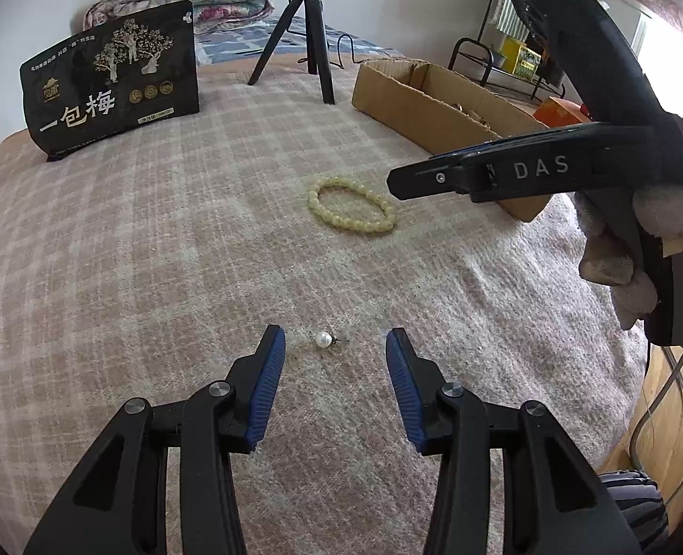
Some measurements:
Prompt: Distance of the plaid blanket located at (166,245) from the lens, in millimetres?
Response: Depth: 170 millimetres.

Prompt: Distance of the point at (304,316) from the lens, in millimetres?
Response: Depth: 162 millimetres.

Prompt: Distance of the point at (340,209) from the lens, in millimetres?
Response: Depth: 212 millimetres.

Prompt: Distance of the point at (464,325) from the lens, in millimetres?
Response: Depth: 175 millimetres.

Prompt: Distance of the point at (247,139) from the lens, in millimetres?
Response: Depth: 248 millimetres.

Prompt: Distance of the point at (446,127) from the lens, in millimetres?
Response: Depth: 242 millimetres.

